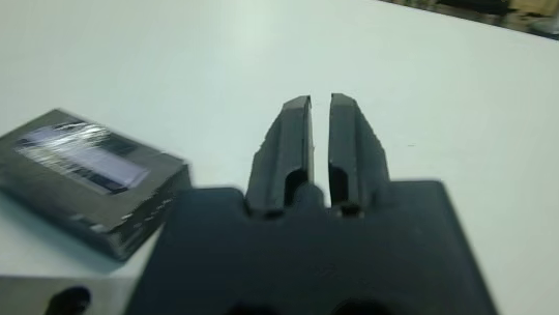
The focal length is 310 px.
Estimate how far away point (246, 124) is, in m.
0.25
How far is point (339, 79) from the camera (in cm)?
33.0
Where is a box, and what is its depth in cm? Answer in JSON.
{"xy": [105, 185], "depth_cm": 16.1}
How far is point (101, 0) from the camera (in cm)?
44.3
